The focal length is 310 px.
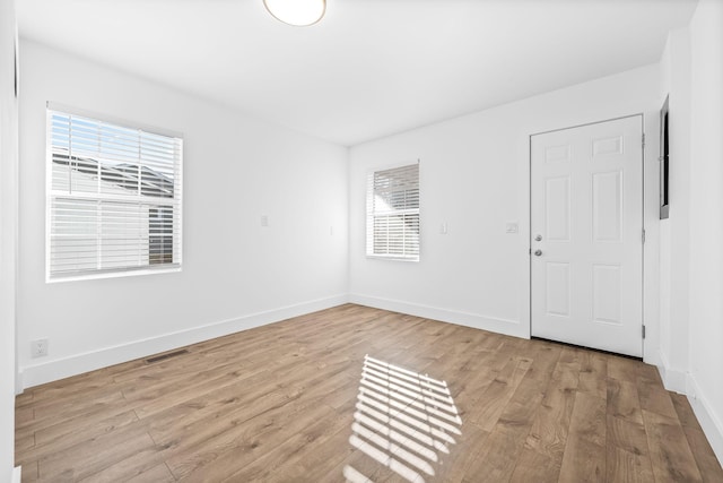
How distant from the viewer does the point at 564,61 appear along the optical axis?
8.57ft

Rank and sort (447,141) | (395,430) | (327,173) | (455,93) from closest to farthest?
(395,430), (455,93), (447,141), (327,173)

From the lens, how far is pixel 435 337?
3.37 meters

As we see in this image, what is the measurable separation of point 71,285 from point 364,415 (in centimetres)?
254

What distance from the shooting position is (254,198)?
3.75m

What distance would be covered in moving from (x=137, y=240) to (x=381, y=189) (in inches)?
123

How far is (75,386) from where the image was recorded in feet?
7.54

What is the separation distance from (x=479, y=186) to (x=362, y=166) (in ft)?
6.35

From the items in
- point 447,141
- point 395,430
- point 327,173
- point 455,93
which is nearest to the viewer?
point 395,430

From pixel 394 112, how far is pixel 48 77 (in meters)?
3.14

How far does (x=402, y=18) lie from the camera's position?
2.09 metres

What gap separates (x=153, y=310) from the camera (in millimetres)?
2914

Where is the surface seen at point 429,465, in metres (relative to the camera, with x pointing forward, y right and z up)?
(1.51, 0.34, -1.11)

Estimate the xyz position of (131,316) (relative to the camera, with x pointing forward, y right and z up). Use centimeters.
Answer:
(278, -209, -68)

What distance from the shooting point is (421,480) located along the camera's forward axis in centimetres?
142

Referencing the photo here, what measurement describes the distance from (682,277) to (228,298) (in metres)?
4.07

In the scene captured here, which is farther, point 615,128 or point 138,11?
point 615,128

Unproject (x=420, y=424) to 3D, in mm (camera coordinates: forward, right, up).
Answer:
(1841, 357, -1101)

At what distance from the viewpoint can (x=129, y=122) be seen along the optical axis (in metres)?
2.78

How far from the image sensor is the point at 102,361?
8.54ft

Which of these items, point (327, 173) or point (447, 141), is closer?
point (447, 141)

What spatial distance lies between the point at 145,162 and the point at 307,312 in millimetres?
2630

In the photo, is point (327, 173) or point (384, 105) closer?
point (384, 105)
